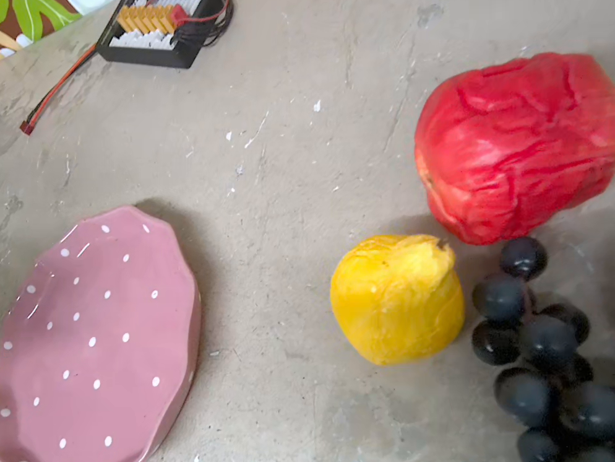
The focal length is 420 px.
The side of the image the pink polka-dot fruit bowl @ (96, 352) must move toward to reach the crinkled yellow toy pear is the right.
depth from camera, the crinkled yellow toy pear vs the pink polka-dot fruit bowl @ (96, 352): closer
